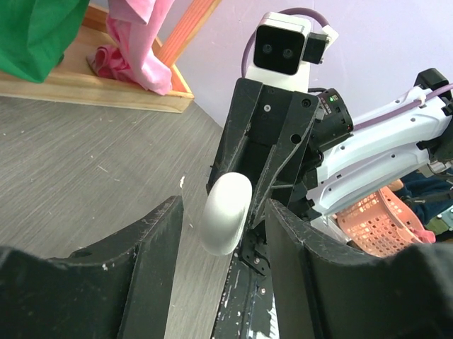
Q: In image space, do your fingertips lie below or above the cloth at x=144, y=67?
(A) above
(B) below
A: (B)
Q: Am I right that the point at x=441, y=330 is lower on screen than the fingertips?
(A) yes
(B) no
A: (A)
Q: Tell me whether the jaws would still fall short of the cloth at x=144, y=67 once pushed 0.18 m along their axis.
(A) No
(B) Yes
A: (B)
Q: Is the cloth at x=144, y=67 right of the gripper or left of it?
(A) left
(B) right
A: (A)
